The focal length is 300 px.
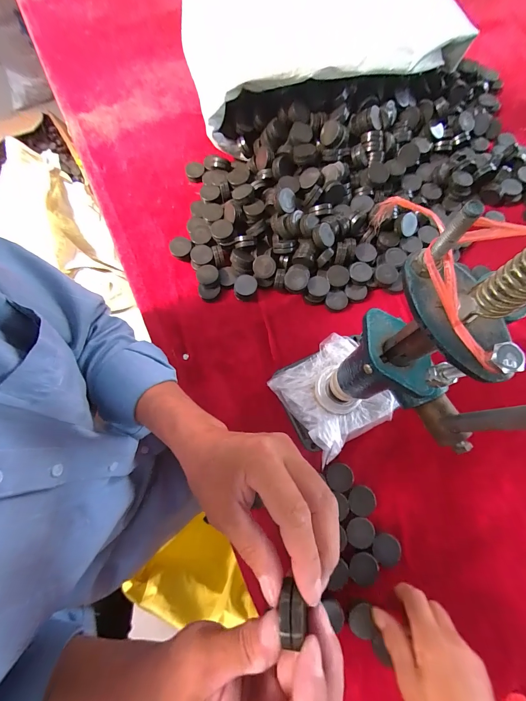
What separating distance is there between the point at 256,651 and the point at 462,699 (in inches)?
8.28

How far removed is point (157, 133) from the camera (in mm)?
526

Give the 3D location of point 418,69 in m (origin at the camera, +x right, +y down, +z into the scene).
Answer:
(0.243, -0.439, 0.464)

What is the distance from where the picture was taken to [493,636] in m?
0.325

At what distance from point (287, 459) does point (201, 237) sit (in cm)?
36.9

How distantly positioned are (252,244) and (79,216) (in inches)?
33.32

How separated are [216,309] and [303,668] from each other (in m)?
0.371

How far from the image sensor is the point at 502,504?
0.371 metres

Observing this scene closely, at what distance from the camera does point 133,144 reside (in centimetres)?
52.0

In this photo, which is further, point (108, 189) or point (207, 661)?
point (108, 189)

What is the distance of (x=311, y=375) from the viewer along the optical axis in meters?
0.386

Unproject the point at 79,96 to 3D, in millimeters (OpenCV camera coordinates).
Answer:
(-338, -468, 546)

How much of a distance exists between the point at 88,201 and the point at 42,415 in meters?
0.986

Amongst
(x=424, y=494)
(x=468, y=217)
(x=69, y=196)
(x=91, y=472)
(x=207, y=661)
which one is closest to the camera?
(x=468, y=217)

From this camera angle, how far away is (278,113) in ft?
1.457

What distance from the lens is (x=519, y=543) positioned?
1.175 feet

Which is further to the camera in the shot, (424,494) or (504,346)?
(424,494)

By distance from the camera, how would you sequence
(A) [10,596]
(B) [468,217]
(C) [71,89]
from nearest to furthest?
(B) [468,217] < (A) [10,596] < (C) [71,89]

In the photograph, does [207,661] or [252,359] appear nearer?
[207,661]

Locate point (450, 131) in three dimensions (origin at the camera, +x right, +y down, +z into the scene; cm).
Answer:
(32.1, -37.7, 50.9)

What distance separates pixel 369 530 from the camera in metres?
0.352

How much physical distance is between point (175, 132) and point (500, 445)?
2.388 ft

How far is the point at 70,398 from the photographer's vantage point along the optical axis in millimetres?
257
